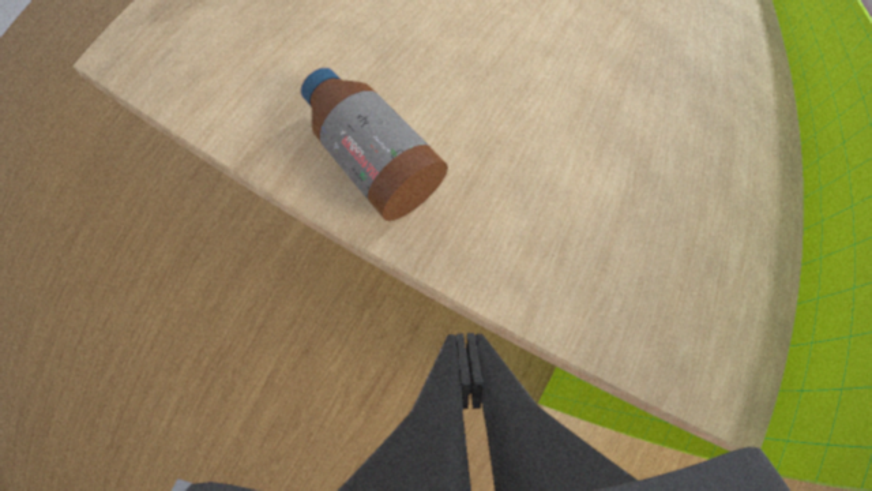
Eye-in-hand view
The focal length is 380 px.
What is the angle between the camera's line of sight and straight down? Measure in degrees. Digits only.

17

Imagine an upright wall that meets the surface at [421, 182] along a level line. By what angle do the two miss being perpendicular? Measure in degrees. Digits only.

90

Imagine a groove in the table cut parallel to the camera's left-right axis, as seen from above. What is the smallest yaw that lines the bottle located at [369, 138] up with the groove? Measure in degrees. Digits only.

50

